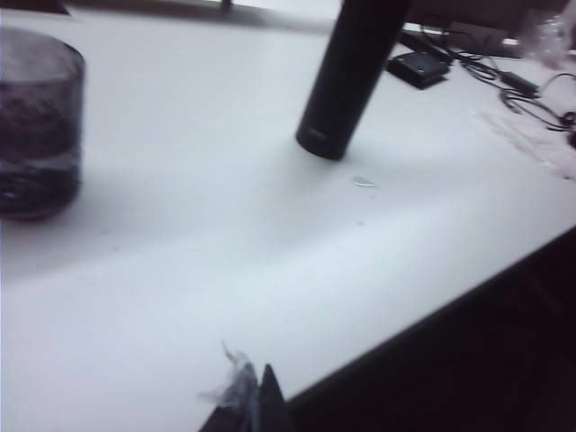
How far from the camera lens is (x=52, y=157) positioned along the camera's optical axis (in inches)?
9.90

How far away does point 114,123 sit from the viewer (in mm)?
387

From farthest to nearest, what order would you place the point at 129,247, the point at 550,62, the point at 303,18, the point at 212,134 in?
1. the point at 550,62
2. the point at 303,18
3. the point at 212,134
4. the point at 129,247

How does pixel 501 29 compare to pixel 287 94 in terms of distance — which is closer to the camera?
pixel 287 94

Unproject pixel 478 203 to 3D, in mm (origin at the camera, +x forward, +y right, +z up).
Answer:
(490, 218, 16)

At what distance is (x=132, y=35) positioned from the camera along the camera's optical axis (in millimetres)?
551

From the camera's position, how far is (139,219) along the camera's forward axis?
30.3 centimetres

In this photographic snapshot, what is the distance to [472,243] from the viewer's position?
1.372ft

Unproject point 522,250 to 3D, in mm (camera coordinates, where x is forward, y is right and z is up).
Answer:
(439, 242, -36)

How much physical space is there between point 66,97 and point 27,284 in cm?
11.0

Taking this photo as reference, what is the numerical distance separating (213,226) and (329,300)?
0.107m

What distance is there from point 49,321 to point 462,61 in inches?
43.14

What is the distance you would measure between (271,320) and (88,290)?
0.114 metres

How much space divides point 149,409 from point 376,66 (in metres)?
0.343

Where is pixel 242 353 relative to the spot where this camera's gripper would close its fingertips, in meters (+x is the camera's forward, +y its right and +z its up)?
(0.151, -0.023, -0.044)

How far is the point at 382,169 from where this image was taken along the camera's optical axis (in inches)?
18.99

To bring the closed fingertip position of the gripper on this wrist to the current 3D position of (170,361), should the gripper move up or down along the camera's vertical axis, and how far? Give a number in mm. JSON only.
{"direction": "down", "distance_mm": 43}

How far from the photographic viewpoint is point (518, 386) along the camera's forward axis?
117.7 centimetres

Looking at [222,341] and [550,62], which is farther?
[550,62]

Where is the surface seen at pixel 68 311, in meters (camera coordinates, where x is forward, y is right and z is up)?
(0.233, -0.129, -0.054)

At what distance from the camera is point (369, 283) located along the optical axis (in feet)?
1.072

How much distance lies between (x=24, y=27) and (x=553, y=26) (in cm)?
150.9

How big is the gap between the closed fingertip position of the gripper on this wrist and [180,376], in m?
0.148

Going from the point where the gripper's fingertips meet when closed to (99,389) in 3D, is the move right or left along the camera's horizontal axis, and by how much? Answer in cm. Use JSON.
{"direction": "left", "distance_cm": 9.0}

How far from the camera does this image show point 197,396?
0.219 meters

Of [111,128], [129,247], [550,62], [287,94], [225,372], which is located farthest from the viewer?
[550,62]

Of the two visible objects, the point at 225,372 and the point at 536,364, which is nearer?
the point at 225,372
